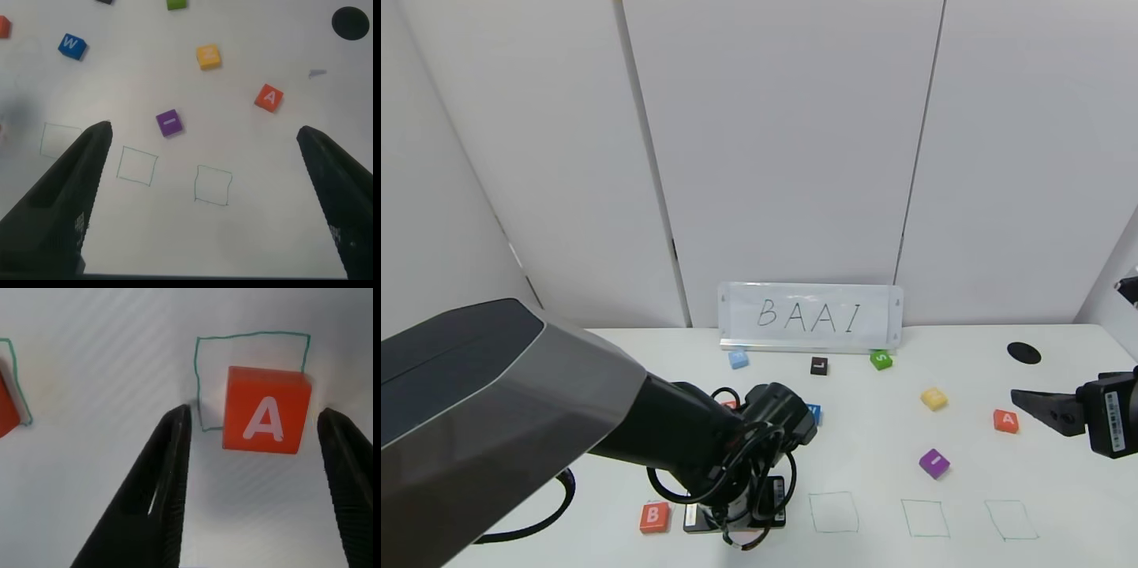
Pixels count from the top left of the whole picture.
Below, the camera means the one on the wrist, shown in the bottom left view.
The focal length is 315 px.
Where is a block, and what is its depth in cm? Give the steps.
Location: (266, 409)
Edges: (226, 407), (305, 414)
Apparent size = √((305 - 226)² + (414 - 407)²) = 79 px
Actual size ≈ 2.7 cm
Distance from the camera = focal length × actual size / apparent size = 315 × 2.7 / 79 = 10.8 cm
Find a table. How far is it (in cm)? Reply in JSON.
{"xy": [68, 497], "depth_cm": 14.8}
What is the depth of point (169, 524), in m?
0.08
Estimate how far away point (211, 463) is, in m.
0.14
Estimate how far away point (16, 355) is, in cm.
11.7
